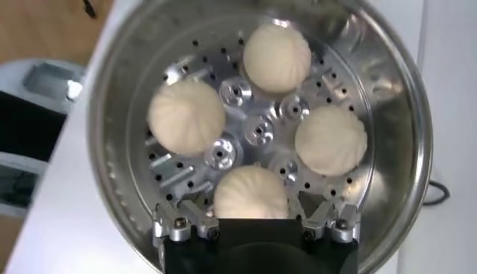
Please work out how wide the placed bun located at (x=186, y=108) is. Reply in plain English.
It's about 7.4 cm across.
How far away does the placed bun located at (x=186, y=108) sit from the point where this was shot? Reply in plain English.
Roughly 22.8 cm from the viewpoint.
